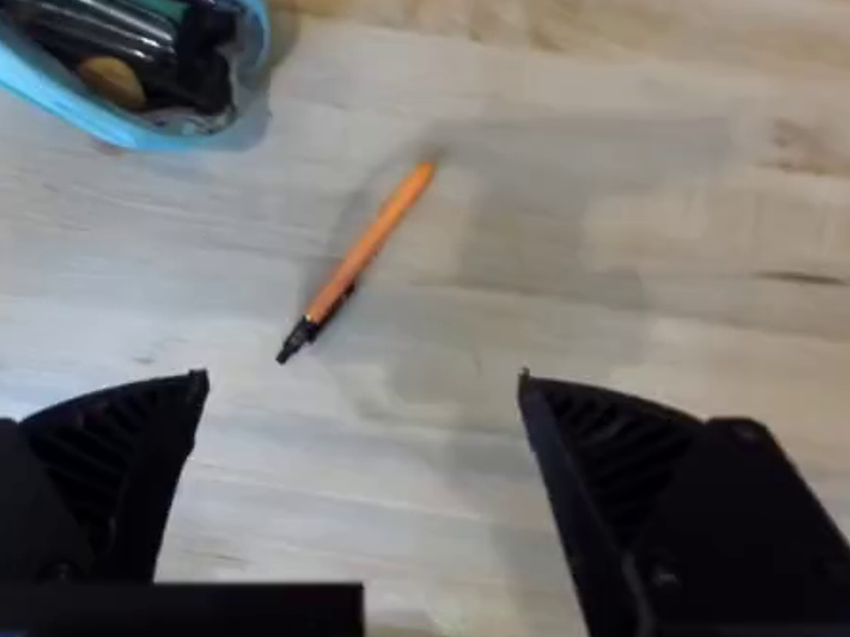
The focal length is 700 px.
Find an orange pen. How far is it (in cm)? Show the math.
Position in the image: (357, 260)
Edges: (284, 363), (427, 163)
Apparent size = sqrt((427 - 284)^2 + (363 - 163)^2) = 246 px
Real size: about 14.3 cm
Distance = focal length * real size / apparent size = 700 * 14.3 / 246 = 40.7 cm
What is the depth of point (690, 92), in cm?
38.2
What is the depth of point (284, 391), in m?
0.428
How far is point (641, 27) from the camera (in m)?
0.377
